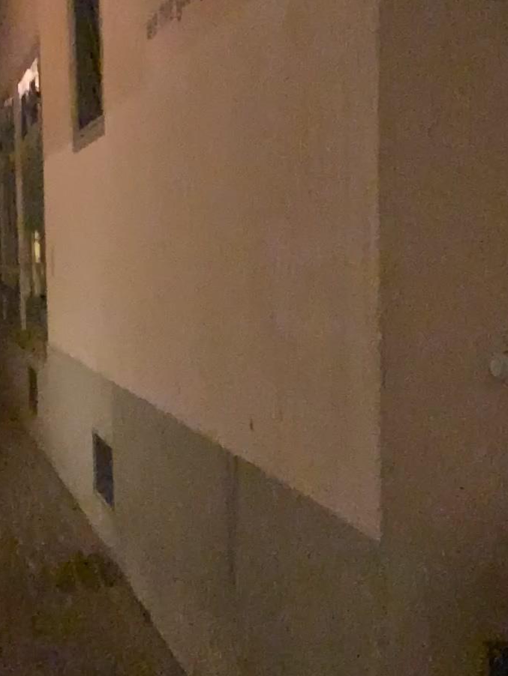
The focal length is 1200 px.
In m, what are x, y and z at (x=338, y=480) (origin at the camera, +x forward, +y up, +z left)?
(3.05, -0.36, -0.21)

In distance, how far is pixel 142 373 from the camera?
474 centimetres

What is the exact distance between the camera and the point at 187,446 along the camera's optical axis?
4.16 meters

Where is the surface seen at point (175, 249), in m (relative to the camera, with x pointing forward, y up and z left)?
(4.17, 0.31, 0.27)

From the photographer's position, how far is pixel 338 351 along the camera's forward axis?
3009mm

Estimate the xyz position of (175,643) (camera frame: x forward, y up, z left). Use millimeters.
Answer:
(4369, -1108, 285)

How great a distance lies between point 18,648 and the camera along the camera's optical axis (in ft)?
15.0

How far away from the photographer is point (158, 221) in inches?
172

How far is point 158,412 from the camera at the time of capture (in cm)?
449

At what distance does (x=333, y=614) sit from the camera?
316 cm

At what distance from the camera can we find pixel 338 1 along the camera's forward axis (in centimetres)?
292

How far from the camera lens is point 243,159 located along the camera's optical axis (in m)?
3.36

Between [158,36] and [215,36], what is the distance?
80cm
